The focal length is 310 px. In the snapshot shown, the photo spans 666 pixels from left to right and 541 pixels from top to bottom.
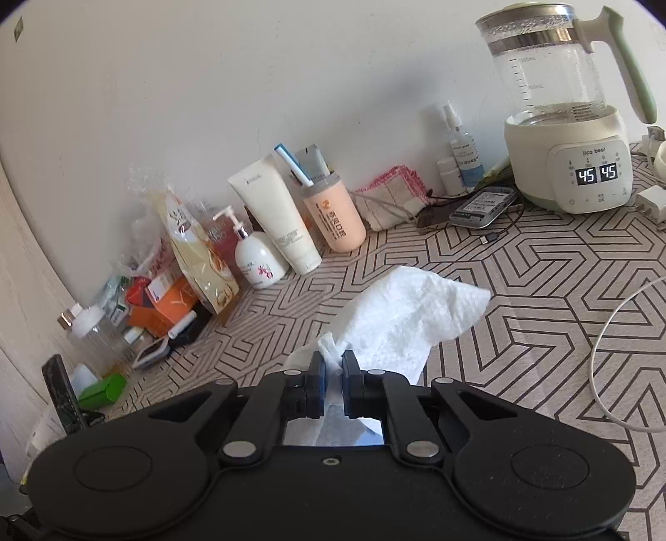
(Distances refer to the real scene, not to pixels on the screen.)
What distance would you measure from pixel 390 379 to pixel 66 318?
673mm

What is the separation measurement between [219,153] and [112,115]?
1.073 feet

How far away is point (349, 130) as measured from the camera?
0.449m

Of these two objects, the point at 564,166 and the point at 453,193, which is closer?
the point at 564,166

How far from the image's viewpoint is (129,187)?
0.422 meters

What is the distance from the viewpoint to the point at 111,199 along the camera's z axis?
0.623m

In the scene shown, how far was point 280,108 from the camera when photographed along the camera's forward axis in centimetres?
44.8

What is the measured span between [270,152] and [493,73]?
397 mm

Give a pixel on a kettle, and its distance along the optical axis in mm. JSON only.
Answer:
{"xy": [558, 112], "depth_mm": 208}

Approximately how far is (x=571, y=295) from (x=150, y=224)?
0.608 meters

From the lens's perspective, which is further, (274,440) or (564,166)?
(564,166)

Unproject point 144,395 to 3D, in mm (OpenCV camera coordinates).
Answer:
(-295, 165, 409)

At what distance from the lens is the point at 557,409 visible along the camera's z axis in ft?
0.455

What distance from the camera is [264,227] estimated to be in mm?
447

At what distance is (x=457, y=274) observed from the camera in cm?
29.4

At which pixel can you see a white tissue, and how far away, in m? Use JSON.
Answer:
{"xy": [408, 316], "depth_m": 0.151}

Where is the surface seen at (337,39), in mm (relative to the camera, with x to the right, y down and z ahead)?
(11, -386, 362)

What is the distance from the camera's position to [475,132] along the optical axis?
1.306 feet

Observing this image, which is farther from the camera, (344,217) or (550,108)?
(344,217)
